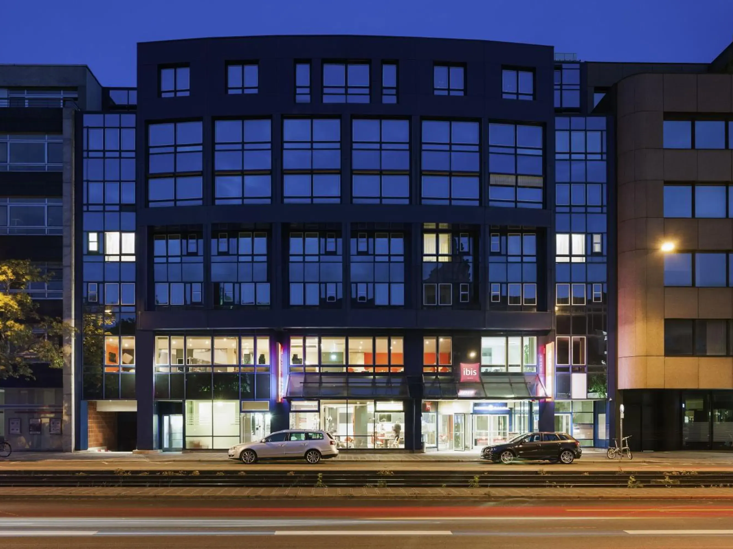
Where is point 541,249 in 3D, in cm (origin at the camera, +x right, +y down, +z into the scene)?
(1061, -154, 4893)

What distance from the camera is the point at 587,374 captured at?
48305 millimetres

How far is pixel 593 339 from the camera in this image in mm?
48659

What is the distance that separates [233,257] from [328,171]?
765 cm

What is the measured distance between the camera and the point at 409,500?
2788 cm

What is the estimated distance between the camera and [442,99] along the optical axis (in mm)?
47799

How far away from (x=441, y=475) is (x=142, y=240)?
24.9 m

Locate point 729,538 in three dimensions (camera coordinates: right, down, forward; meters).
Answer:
(9.37, 6.84, 20.95)

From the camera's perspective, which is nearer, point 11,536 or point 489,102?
point 11,536

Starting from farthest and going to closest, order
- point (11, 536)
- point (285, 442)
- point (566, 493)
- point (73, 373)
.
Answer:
point (73, 373) > point (285, 442) > point (566, 493) > point (11, 536)

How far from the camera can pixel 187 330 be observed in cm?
4762

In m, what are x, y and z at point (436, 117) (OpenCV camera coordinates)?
(4.19, -9.39, 48.07)

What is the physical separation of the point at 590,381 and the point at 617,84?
714 inches

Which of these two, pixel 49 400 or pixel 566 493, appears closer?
pixel 566 493

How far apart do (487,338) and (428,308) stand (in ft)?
13.7

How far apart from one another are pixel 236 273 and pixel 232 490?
2016 centimetres

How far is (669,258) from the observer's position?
4769 centimetres

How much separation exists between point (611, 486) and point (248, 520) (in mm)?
14868

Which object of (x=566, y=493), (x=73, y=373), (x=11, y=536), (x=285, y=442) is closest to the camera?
(x=11, y=536)

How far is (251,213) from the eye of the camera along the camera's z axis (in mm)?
46706

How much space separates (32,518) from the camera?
77.6 feet

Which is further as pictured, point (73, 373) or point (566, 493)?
point (73, 373)

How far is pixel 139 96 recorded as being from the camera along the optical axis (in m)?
47.8
